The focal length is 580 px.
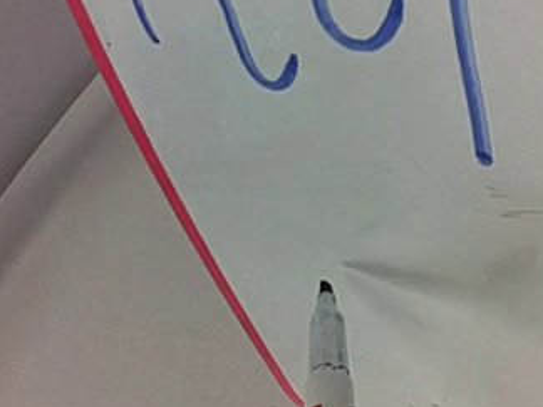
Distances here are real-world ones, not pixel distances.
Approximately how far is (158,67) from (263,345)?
0.420 feet

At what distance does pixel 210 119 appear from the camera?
150mm

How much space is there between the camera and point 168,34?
0.136m

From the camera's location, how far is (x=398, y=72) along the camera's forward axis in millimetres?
107

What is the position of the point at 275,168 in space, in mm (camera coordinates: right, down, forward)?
(1, -9, 148)

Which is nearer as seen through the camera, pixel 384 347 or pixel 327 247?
pixel 327 247

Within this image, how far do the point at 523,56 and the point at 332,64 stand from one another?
4.0 centimetres

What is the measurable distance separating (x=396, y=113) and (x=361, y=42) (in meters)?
0.017

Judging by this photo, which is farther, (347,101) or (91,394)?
(91,394)

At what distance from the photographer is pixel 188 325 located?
355 mm

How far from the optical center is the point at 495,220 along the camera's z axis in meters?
0.118

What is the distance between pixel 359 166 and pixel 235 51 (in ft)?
0.127

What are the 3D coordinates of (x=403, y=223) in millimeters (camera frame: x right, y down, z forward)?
(31, 5, 136)

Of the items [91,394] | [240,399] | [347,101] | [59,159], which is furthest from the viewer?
[59,159]

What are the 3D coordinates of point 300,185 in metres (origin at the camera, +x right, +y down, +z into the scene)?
(0.007, -0.005, 0.147)

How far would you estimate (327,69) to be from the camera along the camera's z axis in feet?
0.383

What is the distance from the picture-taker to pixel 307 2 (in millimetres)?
108

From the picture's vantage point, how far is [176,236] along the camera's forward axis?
1.316 ft

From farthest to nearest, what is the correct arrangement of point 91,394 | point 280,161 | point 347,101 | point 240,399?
point 91,394, point 240,399, point 280,161, point 347,101

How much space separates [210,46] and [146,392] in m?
0.270

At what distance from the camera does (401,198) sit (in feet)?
0.426

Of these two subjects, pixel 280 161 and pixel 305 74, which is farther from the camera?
pixel 280 161

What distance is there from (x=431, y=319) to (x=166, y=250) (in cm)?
27.0
